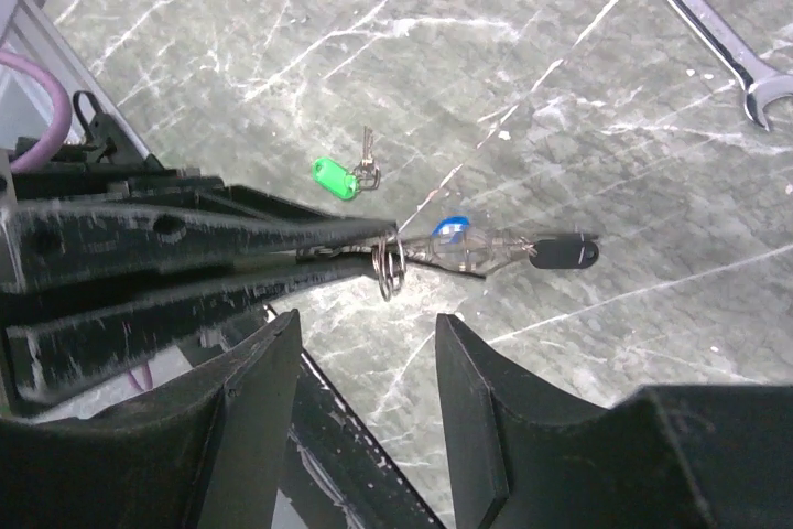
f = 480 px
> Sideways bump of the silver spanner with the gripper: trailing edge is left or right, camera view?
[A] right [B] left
B
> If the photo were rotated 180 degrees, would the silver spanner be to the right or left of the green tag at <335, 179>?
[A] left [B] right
A
